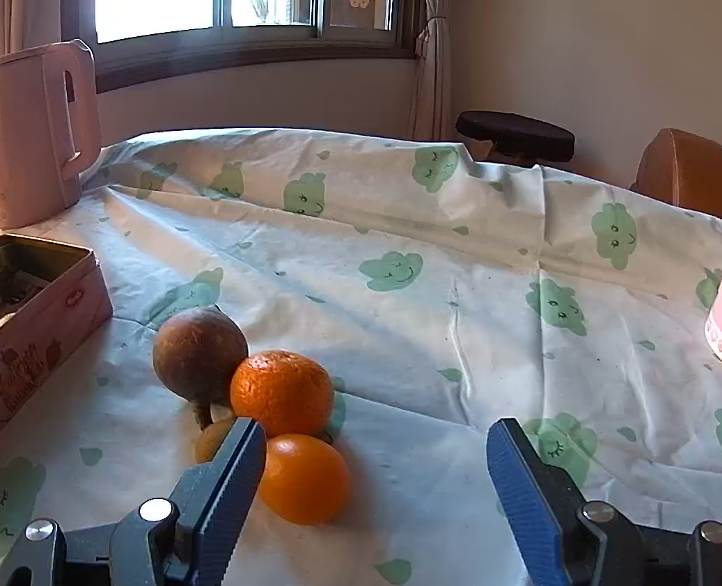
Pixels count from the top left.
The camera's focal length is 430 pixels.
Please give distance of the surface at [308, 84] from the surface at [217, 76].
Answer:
Around 1.5 feet.
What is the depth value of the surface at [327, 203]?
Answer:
Around 1.3 feet.
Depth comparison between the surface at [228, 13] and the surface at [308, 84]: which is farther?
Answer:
The surface at [308, 84].
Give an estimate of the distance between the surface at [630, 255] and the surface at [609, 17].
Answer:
Around 7.2 feet.
